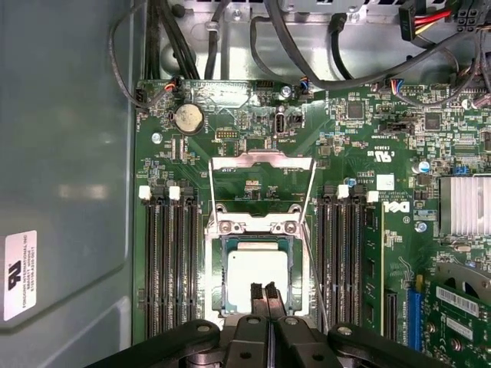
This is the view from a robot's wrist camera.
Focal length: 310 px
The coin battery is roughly 23 millimetres across.
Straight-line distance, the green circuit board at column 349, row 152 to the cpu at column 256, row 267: 110 millimetres.
